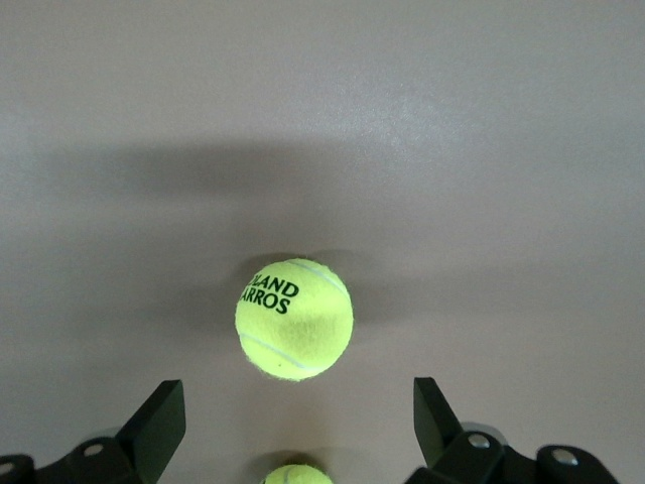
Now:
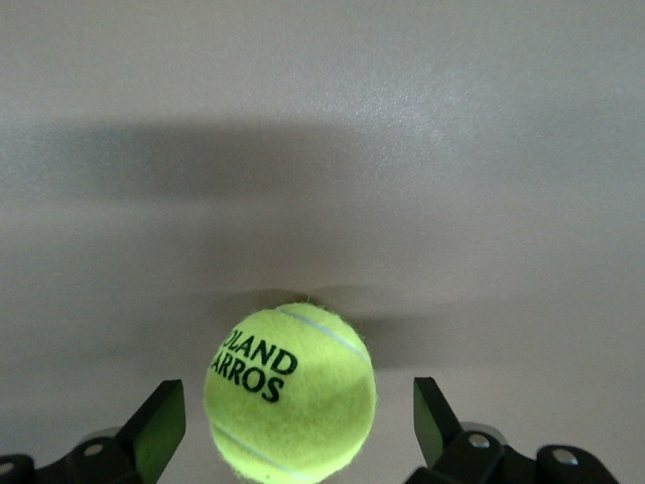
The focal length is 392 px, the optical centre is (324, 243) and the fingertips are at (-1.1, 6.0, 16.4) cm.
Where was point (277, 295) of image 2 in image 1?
[282, 257]
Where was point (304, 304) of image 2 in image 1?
[303, 259]
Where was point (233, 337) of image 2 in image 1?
[255, 279]
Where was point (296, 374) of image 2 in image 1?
[298, 296]
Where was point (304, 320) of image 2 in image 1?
[303, 266]
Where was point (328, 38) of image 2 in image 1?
[323, 67]
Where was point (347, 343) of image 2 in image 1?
[332, 281]
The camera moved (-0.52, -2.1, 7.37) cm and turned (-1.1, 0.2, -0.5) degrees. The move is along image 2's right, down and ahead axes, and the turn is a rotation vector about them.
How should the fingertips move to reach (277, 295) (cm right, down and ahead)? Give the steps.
In image 1: (282, 257)
Lens distortion: small
Corrected for the turn = (282, 257) rotated by (1.1, -0.2, 0.5) degrees = (281, 249)
Disparity in y = 249 - 295 = -46 px
Pixels from centre = 249 - 243 = 6 px
Depth = (focal length * move down - pixels from centre * move ahead) / disparity = (392 * (-2.1) - 6 * 7.37) / (-46) = (-823.2 - 44.22) / (-46) = -867.42 / (-46) = 18.9 cm
Right of the camera = (x - centre x) * depth / focal length = (277 - 324) * 18.9 / 392 = -2.3 cm
Down from the camera = (y - centre y) * depth / focal length = (295 - 243) * 18.9 / 392 = 2.5 cm
Offset = (right, down, depth) - fingertips = (-2.3, 2.5, 18.9) - (-1.1, 6.0, 16.4) = (-1.2, -3.5, 2.5) cm
Between the fingers? no
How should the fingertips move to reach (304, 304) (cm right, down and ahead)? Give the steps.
In image 1: (303, 259)
Lens distortion: small
Corrected for the turn = (303, 259) rotated by (1.1, -0.2, 0.5) degrees = (302, 251)
Disparity in y = 251 - 304 = -53 px
Pixels from centre = 251 - 243 = 8 px
Depth = (focal length * move down - pixels from centre * move ahead) / disparity = (392 * (-2.1) - 8 * 7.37) / (-53) = (-823.2 - 58.96) / (-53) = -882.16 / (-53) = 16.6 cm
Right of the camera = (x - centre x) * depth / focal length = (304 - 324) * 16.6 / 392 = -0.8 cm
Down from the camera = (y - centre y) * depth / focal length = (304 - 243) * 16.6 / 392 = 2.6 cm
Offset = (right, down, depth) - fingertips = (-0.8, 2.6, 16.6) - (-1.1, 6.0, 16.4) = (0.3, -3.4, 0.2) cm
Between the fingers? no
